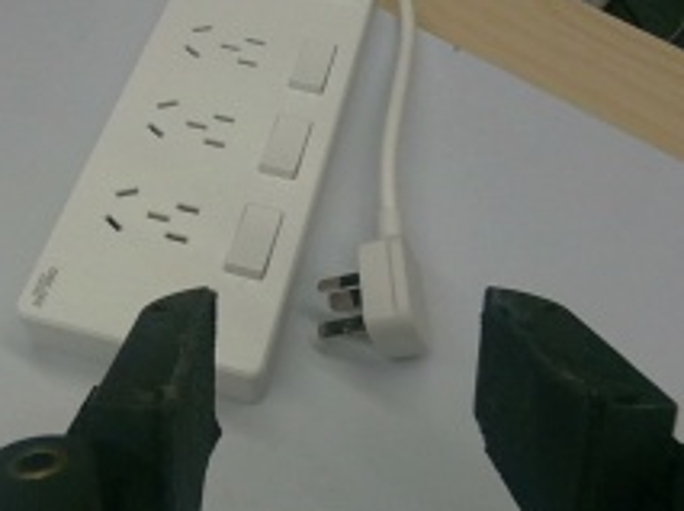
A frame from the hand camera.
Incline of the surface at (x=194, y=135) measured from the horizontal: 2 degrees
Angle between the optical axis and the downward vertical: 32 degrees
